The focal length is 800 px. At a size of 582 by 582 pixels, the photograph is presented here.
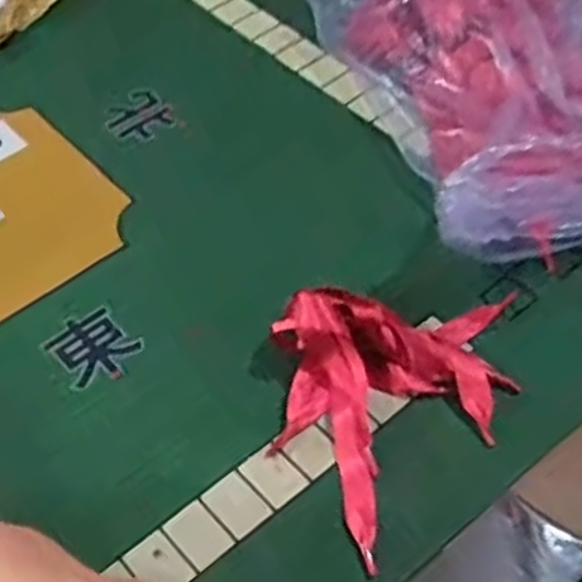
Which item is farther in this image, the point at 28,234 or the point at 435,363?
the point at 28,234

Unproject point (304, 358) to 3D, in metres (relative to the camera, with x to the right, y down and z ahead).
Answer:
(0.009, 0.048, 0.555)

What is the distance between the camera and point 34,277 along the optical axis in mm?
596

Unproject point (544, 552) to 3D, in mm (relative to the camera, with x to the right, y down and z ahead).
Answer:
(154, 160, 484)

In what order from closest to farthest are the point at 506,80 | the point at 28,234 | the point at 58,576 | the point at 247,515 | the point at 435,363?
1. the point at 58,576
2. the point at 247,515
3. the point at 435,363
4. the point at 28,234
5. the point at 506,80

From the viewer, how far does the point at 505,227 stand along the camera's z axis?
1.774ft

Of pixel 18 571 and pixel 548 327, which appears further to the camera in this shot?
pixel 548 327

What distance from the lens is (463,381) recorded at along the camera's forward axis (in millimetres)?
536

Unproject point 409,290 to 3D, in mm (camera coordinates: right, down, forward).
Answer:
(104, 2, 727)

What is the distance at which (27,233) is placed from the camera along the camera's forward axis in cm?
63.0

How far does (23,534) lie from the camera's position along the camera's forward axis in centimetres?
40.6

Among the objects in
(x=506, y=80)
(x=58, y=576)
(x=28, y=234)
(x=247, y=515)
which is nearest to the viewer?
(x=58, y=576)

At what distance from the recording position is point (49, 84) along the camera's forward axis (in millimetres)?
756

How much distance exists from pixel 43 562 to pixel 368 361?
0.253 metres

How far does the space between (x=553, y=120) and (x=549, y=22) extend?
14.1cm

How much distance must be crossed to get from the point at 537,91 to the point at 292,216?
0.222 metres

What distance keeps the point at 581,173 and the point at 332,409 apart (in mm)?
223

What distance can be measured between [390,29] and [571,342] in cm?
30.7

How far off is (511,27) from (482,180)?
22.3 centimetres

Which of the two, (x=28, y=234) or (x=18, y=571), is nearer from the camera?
(x=18, y=571)

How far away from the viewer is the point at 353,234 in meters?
0.730

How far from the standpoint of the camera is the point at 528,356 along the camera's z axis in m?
0.707

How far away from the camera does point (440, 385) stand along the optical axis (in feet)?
1.760
